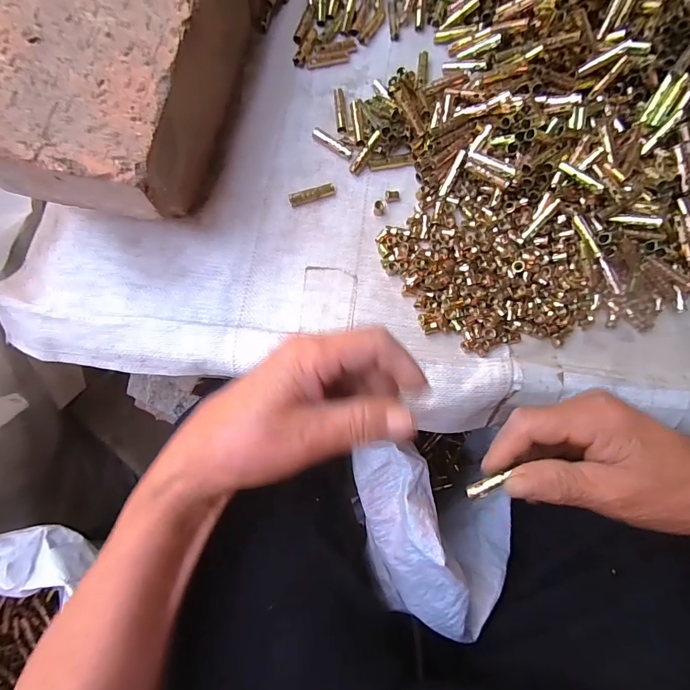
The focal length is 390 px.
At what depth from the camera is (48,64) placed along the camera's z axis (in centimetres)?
23.0

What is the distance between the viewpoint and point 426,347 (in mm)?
320

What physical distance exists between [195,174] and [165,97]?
78 millimetres

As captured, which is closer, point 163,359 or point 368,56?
point 163,359

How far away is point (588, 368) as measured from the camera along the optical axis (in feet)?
1.026

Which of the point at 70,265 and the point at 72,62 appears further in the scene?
the point at 70,265

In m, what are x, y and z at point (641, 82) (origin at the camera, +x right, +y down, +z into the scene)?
(0.261, -0.231, 0.346)

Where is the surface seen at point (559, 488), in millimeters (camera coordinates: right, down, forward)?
(118, 79, 216)

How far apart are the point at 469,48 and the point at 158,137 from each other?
0.995 feet

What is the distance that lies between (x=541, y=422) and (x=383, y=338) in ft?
0.356

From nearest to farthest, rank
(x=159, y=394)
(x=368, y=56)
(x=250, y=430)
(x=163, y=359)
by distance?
1. (x=250, y=430)
2. (x=163, y=359)
3. (x=368, y=56)
4. (x=159, y=394)

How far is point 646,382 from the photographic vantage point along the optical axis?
1.042 feet

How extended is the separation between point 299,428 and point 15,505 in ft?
1.672

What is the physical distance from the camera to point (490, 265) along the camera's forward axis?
12.73 inches

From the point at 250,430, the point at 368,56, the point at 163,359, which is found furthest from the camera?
the point at 368,56

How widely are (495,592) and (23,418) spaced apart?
0.582 metres

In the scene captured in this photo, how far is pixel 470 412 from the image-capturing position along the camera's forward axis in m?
0.317

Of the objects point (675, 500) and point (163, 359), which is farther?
point (163, 359)

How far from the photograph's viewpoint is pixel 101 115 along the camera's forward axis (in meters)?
0.227

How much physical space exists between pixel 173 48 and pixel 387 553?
0.415 meters

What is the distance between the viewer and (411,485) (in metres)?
0.351

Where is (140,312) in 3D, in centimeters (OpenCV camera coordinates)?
(-15.8, -2.5, 30.4)

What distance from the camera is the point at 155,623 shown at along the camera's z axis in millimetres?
210
